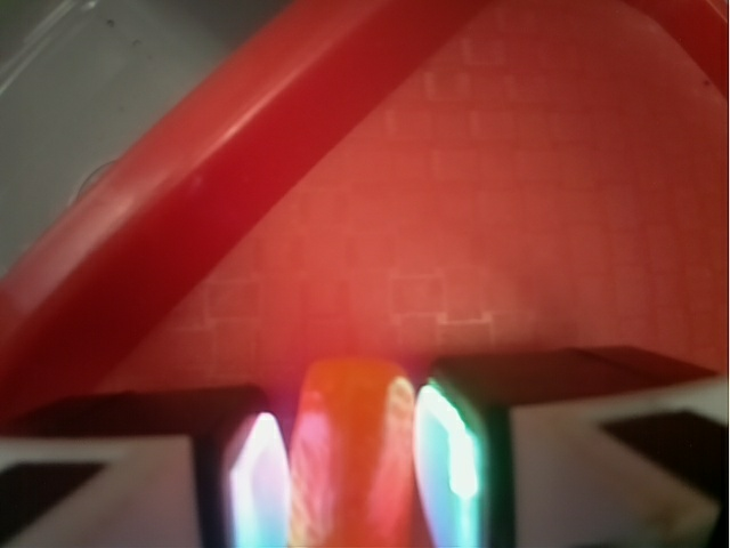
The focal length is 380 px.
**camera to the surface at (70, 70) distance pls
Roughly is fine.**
Close to 9 centimeters.

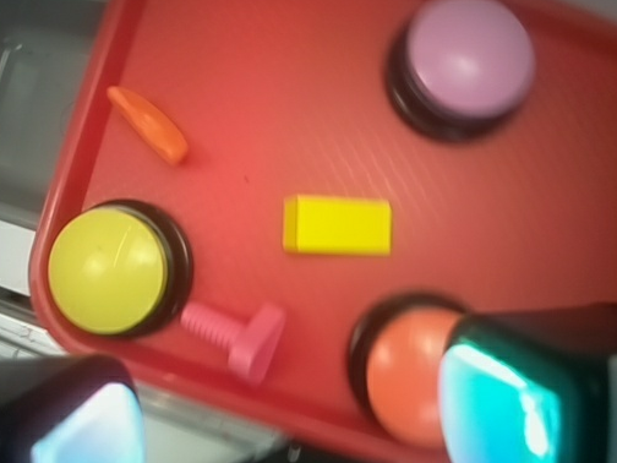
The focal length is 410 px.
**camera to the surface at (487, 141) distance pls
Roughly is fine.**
Close to 27 centimeters.

